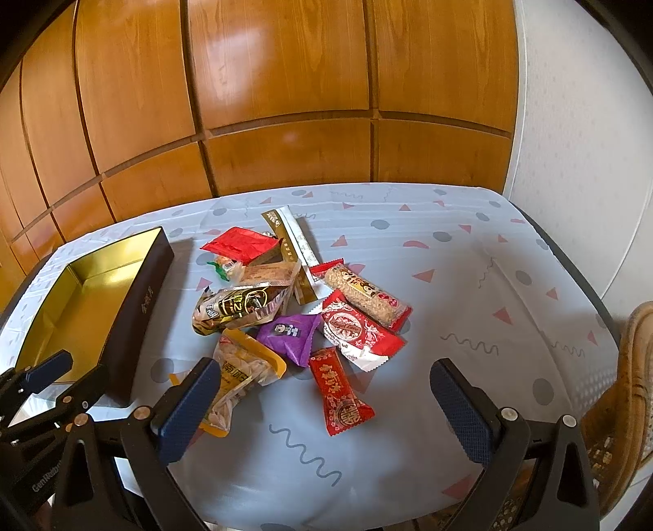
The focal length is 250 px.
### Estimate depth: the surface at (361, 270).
12.4 in

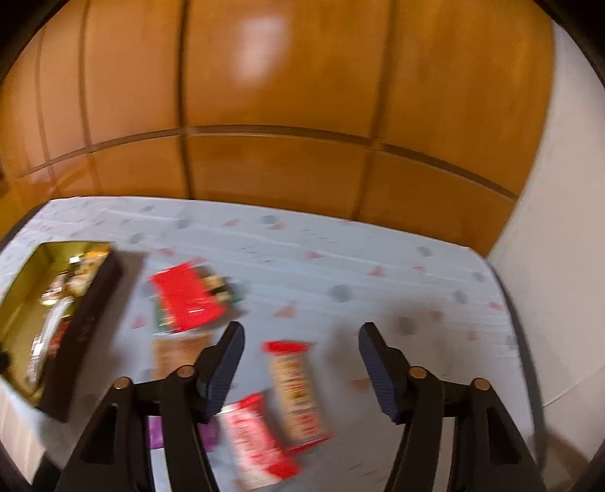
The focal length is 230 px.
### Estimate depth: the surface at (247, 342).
10.2 in

